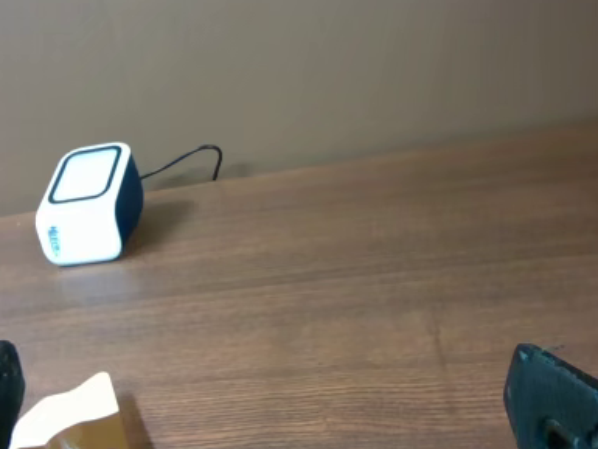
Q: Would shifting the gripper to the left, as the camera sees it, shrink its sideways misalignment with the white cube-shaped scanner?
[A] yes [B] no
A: A
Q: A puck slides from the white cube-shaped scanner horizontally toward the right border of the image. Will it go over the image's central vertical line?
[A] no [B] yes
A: B
